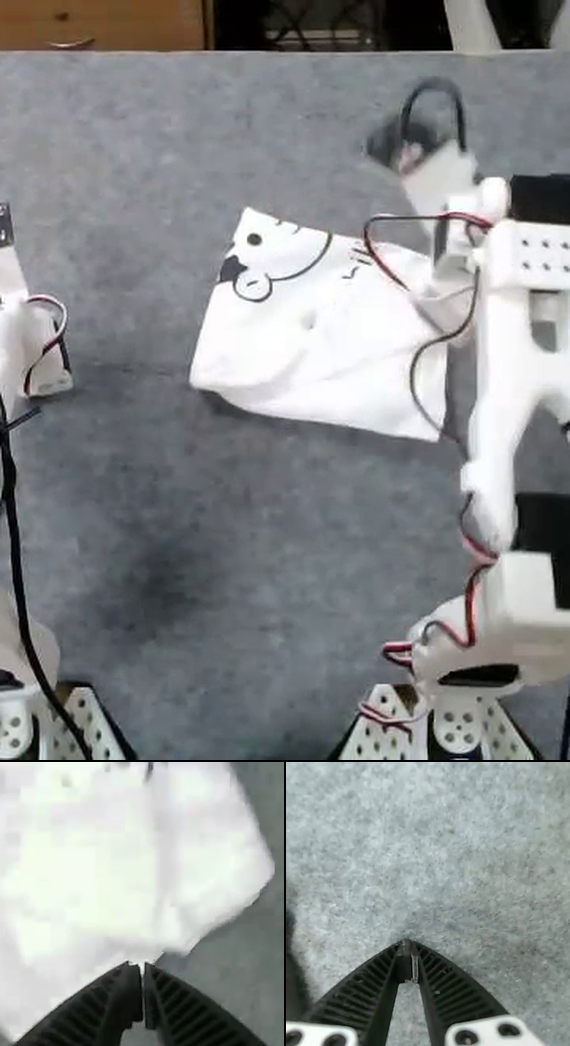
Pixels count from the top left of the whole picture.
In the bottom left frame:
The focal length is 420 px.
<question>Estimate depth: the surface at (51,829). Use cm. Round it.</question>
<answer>20 centimeters.</answer>
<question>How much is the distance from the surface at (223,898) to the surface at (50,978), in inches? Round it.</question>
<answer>4 inches.</answer>
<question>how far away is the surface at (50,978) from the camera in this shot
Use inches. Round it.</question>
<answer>8 inches.</answer>
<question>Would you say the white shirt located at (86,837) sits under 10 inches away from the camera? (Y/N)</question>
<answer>Y.</answer>
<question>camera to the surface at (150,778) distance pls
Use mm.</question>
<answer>196 millimeters.</answer>
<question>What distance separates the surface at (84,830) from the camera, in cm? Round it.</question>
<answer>20 centimeters.</answer>
